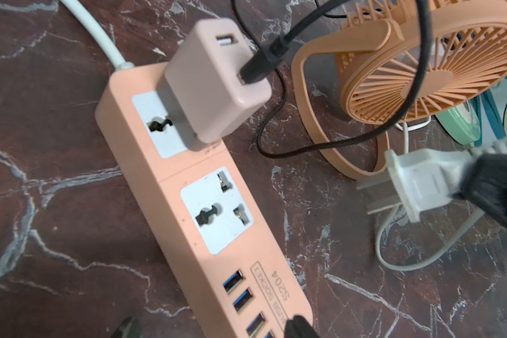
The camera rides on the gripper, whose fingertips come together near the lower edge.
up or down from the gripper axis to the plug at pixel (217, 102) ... up
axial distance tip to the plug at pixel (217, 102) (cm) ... 5.6
